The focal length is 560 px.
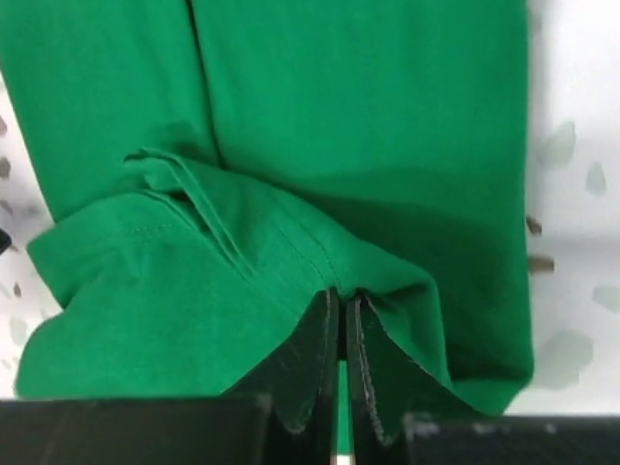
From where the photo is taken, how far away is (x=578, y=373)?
0.17m

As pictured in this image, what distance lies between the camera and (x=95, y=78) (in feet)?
0.72

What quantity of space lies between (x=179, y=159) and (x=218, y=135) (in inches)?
0.64

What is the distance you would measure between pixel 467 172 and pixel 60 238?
0.19 metres

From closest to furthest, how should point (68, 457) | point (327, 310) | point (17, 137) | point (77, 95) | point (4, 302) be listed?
point (68, 457) < point (327, 310) < point (77, 95) < point (17, 137) < point (4, 302)

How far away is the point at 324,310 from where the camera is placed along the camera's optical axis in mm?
124

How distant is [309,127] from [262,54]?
2.7cm

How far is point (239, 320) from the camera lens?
209 mm

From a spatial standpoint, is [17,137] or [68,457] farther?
[17,137]

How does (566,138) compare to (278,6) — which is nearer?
(566,138)

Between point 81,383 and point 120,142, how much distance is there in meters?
0.10

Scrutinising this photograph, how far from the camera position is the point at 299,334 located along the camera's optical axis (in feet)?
0.36

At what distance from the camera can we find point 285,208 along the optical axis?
0.617ft

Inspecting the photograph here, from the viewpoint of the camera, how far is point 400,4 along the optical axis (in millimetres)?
150

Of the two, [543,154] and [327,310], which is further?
[543,154]

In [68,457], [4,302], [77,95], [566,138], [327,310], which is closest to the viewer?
[68,457]

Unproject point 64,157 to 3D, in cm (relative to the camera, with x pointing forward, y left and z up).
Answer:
(24.7, 10.5, 3.2)

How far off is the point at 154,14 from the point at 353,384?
157mm

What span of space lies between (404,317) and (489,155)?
55 mm

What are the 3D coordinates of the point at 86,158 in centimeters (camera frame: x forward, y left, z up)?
(24.0, 9.3, 3.1)

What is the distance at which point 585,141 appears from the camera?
5.60 inches

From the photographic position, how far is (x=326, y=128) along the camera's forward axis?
0.18 metres

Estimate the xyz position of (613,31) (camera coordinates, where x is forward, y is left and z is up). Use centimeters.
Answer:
(13.0, -7.3, 4.8)
